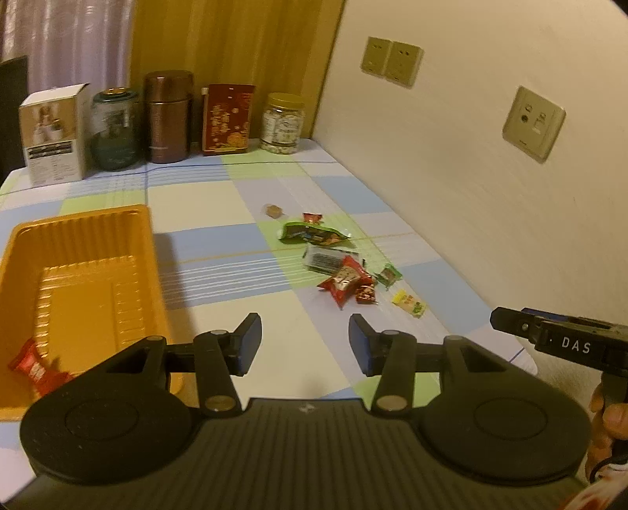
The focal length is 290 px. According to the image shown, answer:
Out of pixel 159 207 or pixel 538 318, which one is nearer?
pixel 538 318

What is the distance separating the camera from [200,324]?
0.31 metres

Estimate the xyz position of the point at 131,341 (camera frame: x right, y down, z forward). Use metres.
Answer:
(-0.188, 0.101, 0.266)

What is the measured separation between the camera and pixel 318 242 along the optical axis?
0.45 metres

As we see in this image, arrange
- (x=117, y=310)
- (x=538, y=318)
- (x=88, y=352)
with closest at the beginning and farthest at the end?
(x=538, y=318), (x=88, y=352), (x=117, y=310)

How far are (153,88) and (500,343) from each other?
770 mm

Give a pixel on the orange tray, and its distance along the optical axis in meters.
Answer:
(79, 251), 0.312 meters

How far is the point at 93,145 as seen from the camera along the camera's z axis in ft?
1.51

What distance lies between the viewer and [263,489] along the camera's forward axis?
1.44 inches

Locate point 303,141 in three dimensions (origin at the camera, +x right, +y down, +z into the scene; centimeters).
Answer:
(-0.4, -30.2, 79.5)

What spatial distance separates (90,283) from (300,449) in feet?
1.24

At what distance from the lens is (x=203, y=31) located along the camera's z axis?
0.49 metres

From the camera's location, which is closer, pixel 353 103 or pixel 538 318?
pixel 538 318

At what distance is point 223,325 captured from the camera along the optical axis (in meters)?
0.31

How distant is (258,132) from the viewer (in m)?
0.73

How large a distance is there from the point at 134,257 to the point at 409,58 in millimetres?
597

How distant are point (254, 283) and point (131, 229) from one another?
18.4 centimetres

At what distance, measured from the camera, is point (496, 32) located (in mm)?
295
